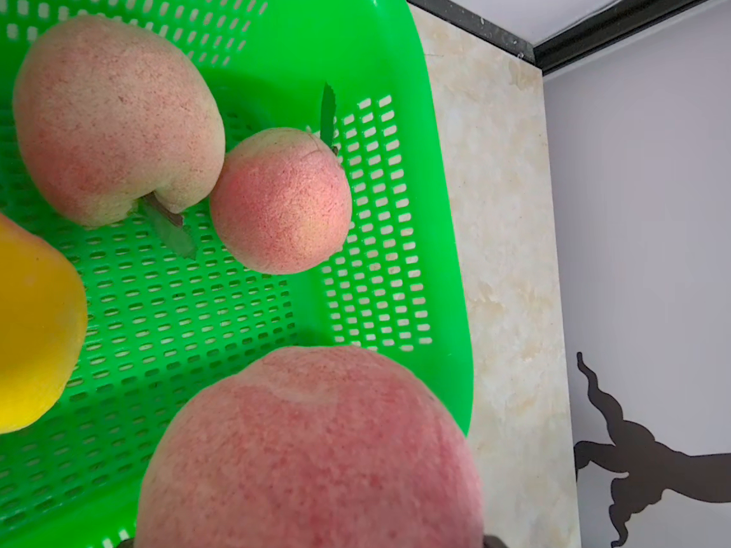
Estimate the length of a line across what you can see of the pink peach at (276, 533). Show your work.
Real span ~ 6.5 cm
Edges: (136, 533), (483, 533)
Apparent span = 483 - 136 = 347 px
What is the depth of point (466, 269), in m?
0.41
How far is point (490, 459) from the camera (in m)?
0.43
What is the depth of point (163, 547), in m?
0.07
